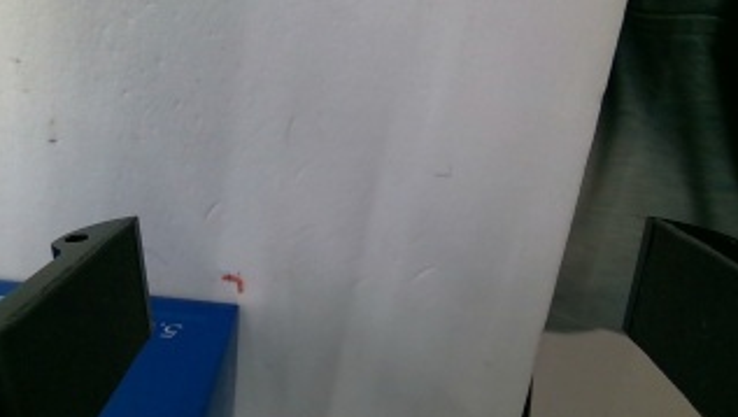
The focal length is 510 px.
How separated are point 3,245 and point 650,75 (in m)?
0.361

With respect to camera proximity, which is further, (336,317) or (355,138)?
(336,317)

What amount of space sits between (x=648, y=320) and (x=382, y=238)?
0.434ft

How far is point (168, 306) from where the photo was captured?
8.25 inches

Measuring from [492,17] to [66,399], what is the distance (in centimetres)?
19.1

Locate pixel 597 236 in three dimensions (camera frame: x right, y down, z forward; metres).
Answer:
(0.139, 0.017, 0.315)

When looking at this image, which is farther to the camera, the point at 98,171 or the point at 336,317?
the point at 336,317

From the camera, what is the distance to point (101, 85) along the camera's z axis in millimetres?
192

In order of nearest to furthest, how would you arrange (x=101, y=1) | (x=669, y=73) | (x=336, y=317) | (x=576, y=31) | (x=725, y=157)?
(x=101, y=1) < (x=576, y=31) < (x=336, y=317) < (x=725, y=157) < (x=669, y=73)

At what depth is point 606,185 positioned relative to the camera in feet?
1.037

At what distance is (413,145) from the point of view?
0.212 m

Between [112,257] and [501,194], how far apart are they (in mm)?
171

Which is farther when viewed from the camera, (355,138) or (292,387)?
(292,387)

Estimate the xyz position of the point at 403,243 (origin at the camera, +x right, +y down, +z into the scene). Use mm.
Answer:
(15, 15, 223)

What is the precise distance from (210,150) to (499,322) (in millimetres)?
151

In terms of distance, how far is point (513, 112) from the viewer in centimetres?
21.3

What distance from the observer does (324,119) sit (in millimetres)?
205

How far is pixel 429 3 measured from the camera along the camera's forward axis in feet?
0.651

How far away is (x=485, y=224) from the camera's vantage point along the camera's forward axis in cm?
22.4

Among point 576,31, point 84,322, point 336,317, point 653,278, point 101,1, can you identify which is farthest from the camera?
point 336,317

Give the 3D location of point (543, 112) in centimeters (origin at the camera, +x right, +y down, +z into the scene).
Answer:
(7.2, -3.9, 21.4)

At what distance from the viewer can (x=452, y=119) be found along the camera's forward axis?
0.692 ft

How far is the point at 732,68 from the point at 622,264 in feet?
0.398
